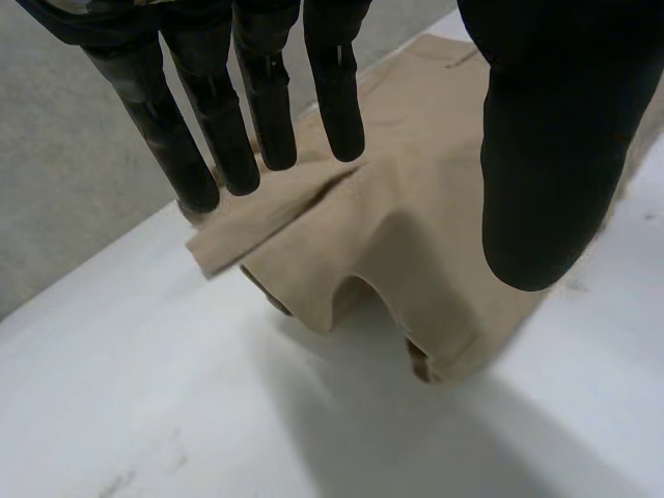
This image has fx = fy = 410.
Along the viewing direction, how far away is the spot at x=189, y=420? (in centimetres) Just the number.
25.2
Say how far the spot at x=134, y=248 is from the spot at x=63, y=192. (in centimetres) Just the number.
16.9
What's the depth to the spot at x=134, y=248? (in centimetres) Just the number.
63.5
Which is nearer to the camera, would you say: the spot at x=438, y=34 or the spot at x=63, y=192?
spot at x=63, y=192
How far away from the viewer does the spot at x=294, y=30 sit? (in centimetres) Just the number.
74.6
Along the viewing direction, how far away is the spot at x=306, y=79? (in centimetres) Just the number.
78.2
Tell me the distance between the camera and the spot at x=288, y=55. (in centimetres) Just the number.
75.7
